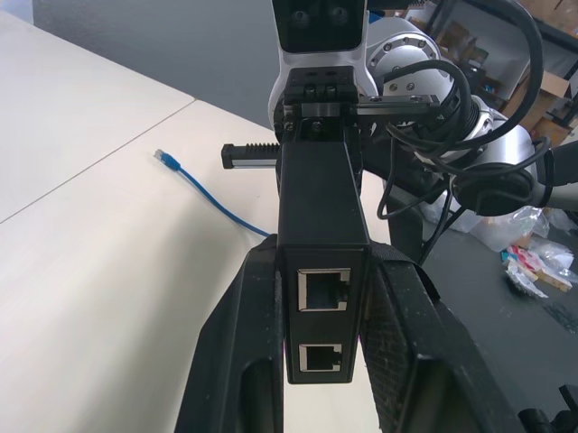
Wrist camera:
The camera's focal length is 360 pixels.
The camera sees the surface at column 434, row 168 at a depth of 0.328 meters.
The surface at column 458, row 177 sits 0.312 meters from the camera.
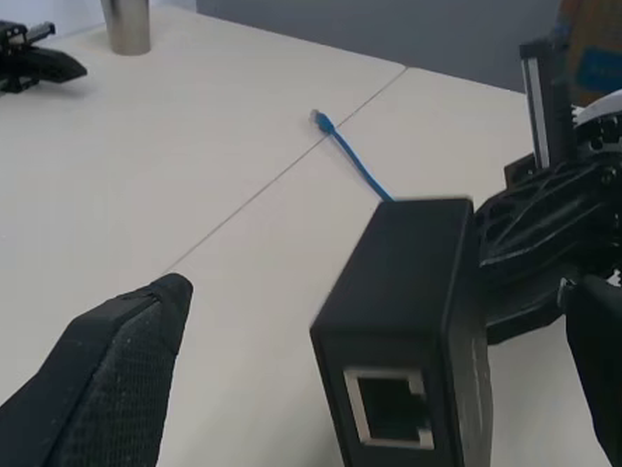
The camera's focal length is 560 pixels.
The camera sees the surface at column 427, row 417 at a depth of 0.093 meters.
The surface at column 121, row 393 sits 0.071 meters from the camera.
